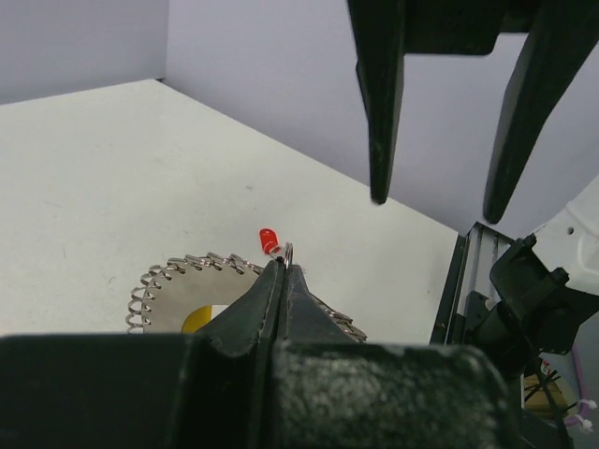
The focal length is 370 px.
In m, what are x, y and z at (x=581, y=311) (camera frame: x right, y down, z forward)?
(0.255, 0.074, 0.326)

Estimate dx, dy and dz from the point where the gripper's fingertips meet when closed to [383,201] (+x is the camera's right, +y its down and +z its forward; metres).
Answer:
(0.040, -0.028, 0.003)

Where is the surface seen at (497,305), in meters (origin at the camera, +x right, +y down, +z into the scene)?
(0.217, 0.083, 0.396)

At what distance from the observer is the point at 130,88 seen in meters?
0.735

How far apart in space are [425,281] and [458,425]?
1.671 ft

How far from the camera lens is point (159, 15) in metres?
0.748

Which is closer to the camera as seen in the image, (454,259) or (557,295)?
(557,295)

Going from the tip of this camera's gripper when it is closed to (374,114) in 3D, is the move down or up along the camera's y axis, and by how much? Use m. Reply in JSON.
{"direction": "up", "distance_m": 0.059}

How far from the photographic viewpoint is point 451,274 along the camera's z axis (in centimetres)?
54.0

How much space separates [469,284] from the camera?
0.530 meters

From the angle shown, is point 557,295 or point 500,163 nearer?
point 500,163

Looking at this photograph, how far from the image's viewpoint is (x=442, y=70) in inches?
22.81

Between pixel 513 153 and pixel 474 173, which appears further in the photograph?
pixel 474 173

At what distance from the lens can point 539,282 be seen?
1.090 ft

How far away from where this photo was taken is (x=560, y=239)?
32.1 cm

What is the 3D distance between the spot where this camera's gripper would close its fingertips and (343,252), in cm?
36.6

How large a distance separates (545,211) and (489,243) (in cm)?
9.9

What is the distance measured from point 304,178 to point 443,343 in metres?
0.344

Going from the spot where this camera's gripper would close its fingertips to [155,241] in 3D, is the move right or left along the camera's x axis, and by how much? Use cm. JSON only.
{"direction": "left", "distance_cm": 16.1}

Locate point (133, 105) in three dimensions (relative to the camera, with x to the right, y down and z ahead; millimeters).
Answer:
(-306, -230, 681)

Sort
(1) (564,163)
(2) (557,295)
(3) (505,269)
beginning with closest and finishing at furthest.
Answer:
(2) (557,295) → (3) (505,269) → (1) (564,163)

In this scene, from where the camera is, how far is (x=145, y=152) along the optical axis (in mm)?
569

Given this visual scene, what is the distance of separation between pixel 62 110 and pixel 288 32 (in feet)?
1.352

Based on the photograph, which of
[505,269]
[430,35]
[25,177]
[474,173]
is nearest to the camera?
[430,35]

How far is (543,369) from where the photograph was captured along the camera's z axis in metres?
0.441

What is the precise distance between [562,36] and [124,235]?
0.426m

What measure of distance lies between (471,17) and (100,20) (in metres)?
0.737
